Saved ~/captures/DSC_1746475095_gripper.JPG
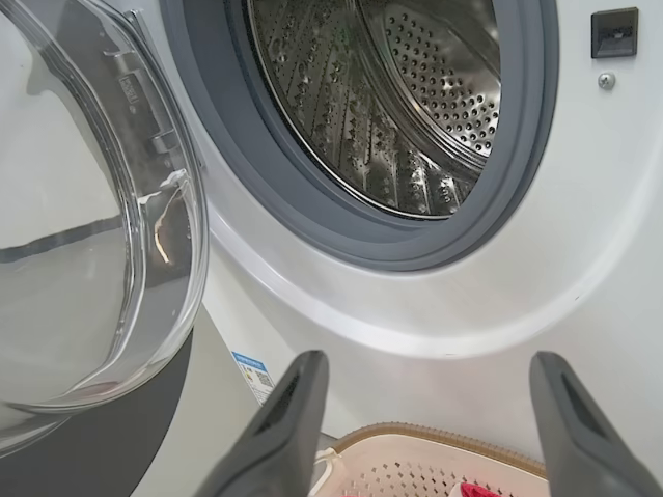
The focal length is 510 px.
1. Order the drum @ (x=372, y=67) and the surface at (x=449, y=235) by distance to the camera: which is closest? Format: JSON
{"result": "surface at (x=449, y=235)"}
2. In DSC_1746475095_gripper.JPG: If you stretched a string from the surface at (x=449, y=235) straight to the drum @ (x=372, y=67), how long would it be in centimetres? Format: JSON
{"result_cm": 42.5}
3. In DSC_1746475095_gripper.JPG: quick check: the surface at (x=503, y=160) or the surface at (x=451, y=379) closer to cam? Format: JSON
{"result": "surface at (x=503, y=160)"}
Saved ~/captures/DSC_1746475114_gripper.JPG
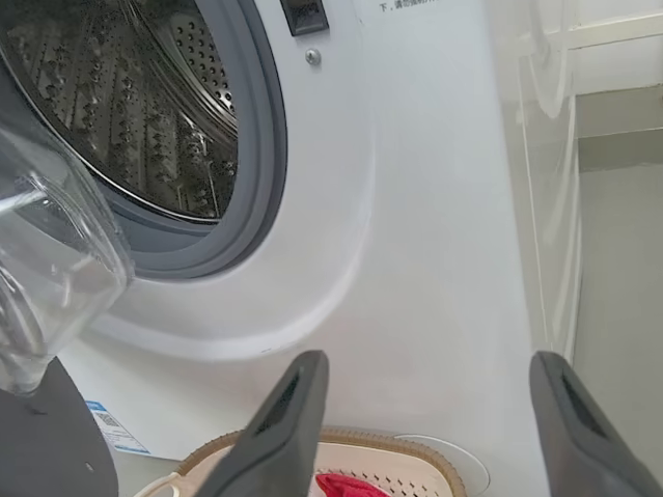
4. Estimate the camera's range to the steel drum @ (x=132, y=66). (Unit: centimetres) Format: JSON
{"result_cm": 72.2}
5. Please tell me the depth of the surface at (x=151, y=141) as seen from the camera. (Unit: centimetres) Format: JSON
{"result_cm": 72.3}
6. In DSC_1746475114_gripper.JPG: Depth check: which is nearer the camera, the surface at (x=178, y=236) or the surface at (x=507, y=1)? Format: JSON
{"result": "surface at (x=507, y=1)"}
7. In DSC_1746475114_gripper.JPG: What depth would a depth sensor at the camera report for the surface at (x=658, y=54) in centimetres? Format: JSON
{"result_cm": 97.0}
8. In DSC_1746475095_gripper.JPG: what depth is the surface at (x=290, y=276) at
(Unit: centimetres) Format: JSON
{"result_cm": 57.1}
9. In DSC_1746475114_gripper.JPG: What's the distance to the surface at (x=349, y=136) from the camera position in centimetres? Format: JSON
{"result_cm": 32.3}
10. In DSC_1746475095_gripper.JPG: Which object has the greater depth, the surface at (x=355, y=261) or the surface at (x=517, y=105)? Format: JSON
{"result": "surface at (x=355, y=261)"}
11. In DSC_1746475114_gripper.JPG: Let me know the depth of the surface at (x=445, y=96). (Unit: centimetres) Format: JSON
{"result_cm": 26.5}
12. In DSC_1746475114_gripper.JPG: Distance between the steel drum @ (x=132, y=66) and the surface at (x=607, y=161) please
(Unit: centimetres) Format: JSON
{"result_cm": 85.1}
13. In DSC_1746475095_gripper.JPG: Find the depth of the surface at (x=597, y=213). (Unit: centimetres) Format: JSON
{"result_cm": 30.3}
